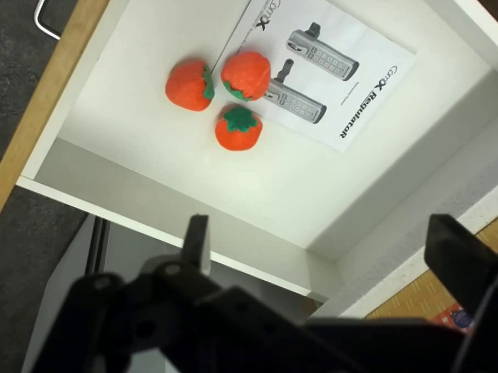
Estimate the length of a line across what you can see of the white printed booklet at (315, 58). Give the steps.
Actual size ≈ 14.6 cm
Edges: (278, 123), (343, 11)
Size in the image = √((343 − 278)² + (123 − 11)²) = 129 px
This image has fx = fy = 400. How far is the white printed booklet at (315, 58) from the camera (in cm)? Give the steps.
Distance from the camera = focal length × actual size ÷ size in the image = 400 × 14.6 ÷ 129 = 45.3 cm
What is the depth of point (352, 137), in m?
0.53
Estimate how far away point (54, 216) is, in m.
1.41
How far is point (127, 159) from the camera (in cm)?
51.4
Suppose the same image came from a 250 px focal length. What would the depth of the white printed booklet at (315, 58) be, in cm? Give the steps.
Distance from the camera = focal length × actual size ÷ size in the image = 250 × 14.6 ÷ 129 = 28.3 cm
